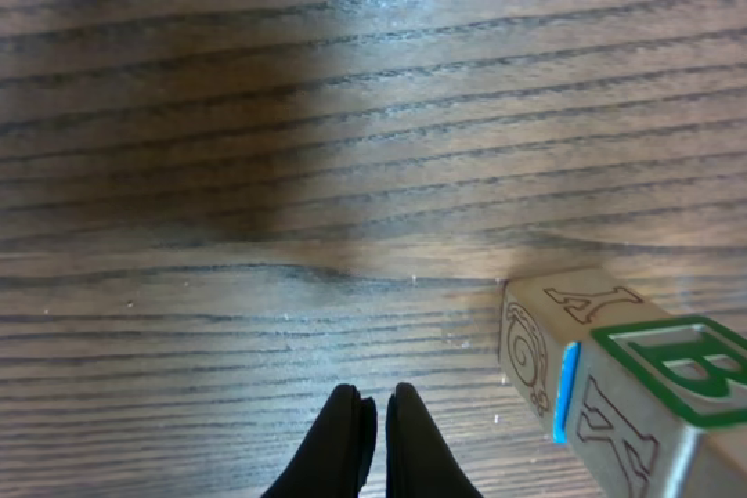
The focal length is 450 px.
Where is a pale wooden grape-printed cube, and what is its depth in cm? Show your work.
Location: (566, 303)
Endpoints: (516, 386), (609, 274)
Span in pixels = √((609 − 516)² + (386 − 274)²) = 146 px
Actual span ≈ 3.9 cm
Distance from the camera = focal length × actual span / span in pixels = 450 × 3.9 / 146 = 12.0 cm
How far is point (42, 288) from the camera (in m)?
0.10
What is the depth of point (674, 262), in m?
0.13
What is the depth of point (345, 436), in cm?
7.1
